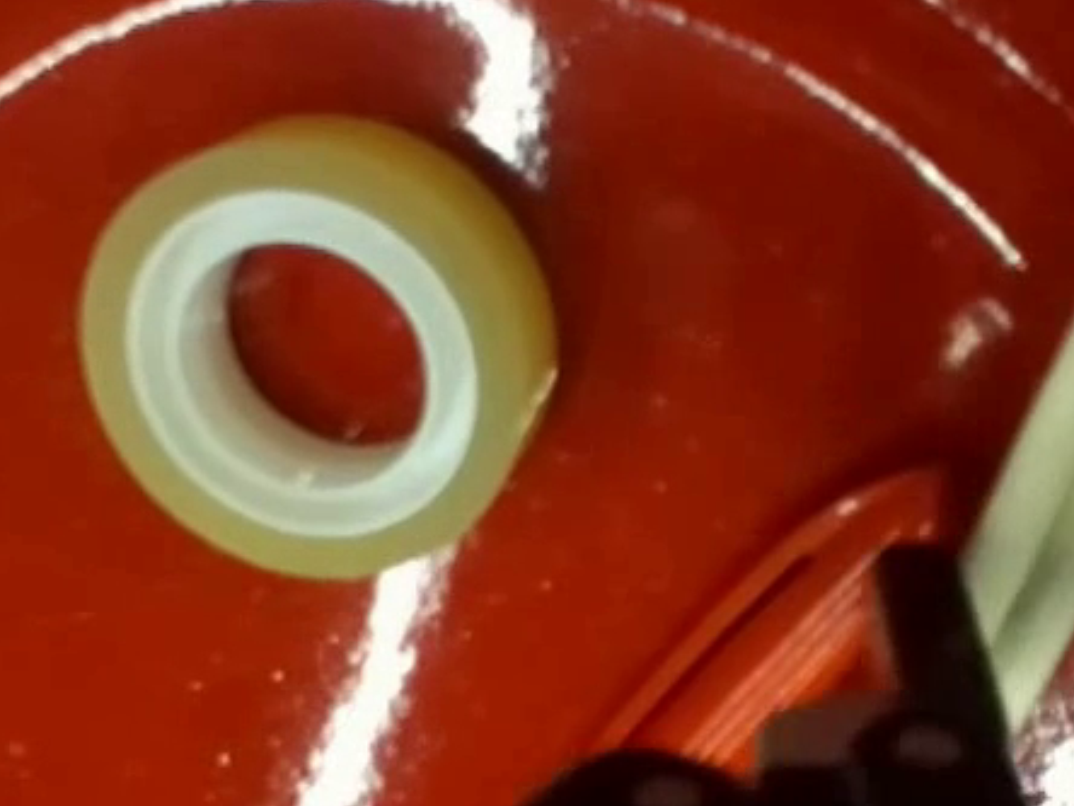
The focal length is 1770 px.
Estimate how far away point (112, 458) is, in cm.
19.3
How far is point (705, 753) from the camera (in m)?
0.188
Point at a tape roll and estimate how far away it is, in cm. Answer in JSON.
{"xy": [310, 504], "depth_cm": 18.1}
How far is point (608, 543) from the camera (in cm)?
18.9
